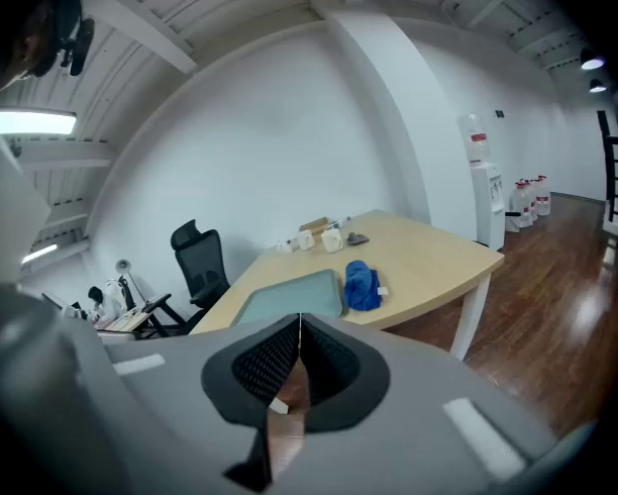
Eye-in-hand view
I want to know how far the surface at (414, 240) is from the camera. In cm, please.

50.2 centimeters

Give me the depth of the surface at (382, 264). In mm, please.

474 millimeters

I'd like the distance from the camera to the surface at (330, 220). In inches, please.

46.3 inches

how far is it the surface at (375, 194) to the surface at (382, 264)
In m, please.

0.816 meters

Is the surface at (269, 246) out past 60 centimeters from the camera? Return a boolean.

true

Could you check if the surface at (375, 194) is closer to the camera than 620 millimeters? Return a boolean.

false

